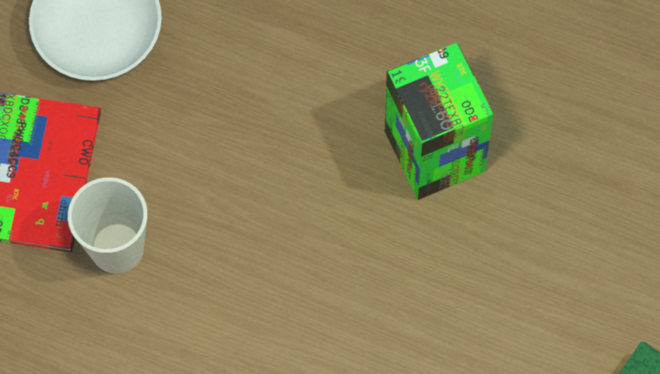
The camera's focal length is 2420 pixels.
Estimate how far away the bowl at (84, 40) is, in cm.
208.8
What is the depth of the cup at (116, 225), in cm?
200.6
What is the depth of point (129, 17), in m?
2.142
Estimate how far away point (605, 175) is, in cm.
209.1
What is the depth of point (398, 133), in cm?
204.1
